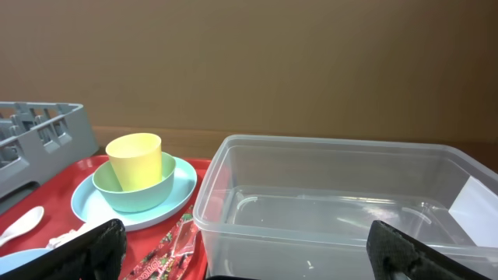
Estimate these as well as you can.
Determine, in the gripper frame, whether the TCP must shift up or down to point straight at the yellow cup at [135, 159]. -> For pointing at the yellow cup at [135, 159], the required vertical shift in the gripper's frame is down.
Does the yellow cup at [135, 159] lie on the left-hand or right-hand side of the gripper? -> The yellow cup at [135, 159] is positioned to the gripper's left.
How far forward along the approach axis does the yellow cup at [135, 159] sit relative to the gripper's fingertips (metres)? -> The fingertips would draw level with the yellow cup at [135, 159] after a forward move of 0.220 metres.
